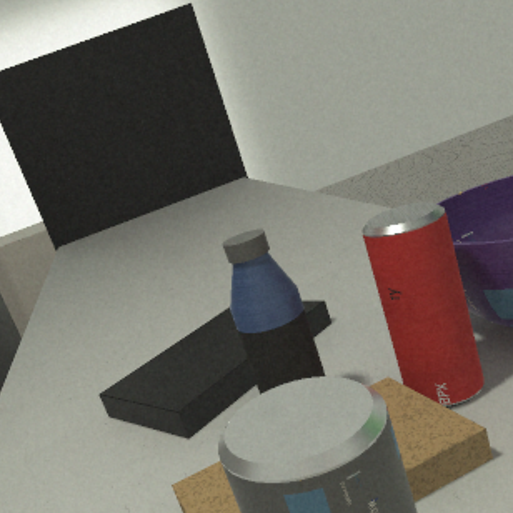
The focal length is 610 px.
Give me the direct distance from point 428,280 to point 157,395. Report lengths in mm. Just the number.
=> 254
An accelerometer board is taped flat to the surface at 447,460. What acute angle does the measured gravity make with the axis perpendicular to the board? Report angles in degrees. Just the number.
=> 89
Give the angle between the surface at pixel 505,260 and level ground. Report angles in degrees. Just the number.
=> 87
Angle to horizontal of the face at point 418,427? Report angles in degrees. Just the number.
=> 0
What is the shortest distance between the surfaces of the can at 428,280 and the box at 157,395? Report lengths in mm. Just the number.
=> 139
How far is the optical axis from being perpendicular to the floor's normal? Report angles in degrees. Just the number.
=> 14
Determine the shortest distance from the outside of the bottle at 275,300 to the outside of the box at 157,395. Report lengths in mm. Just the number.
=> 60
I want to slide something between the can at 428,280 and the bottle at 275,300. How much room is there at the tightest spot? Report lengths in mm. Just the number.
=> 51
